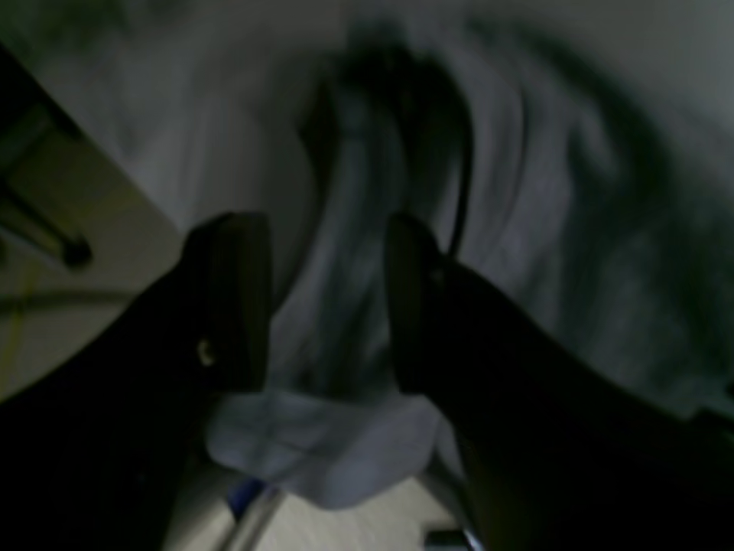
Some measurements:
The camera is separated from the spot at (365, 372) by 21.0 cm.
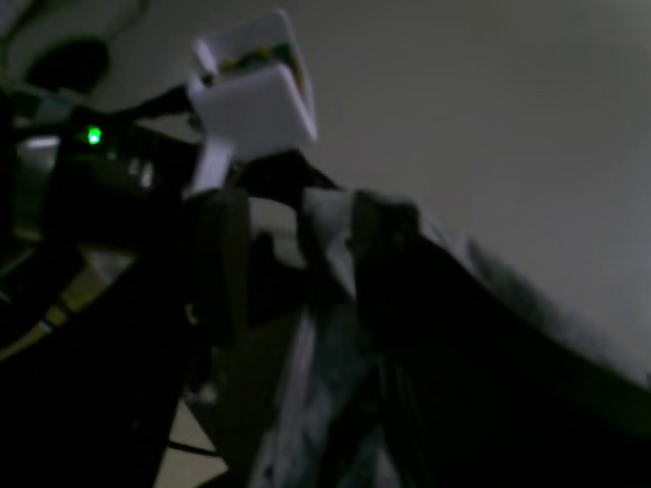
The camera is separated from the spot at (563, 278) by 22.8 cm.
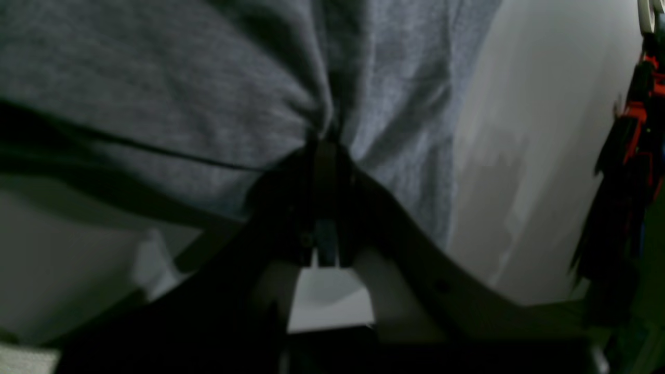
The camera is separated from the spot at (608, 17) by 28.8 cm.
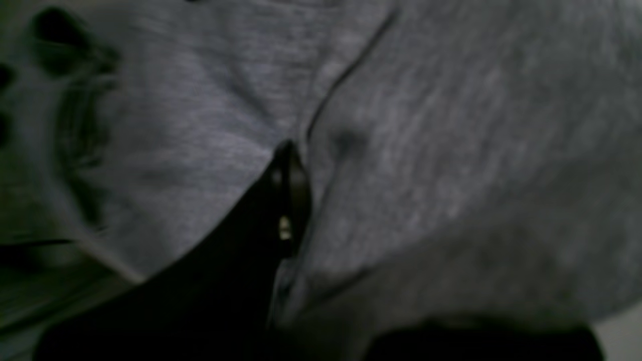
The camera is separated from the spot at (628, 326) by 8.5 cm.
